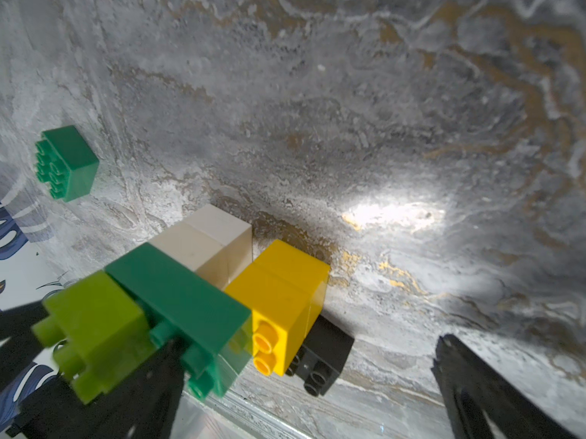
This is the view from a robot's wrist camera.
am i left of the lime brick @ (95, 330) No
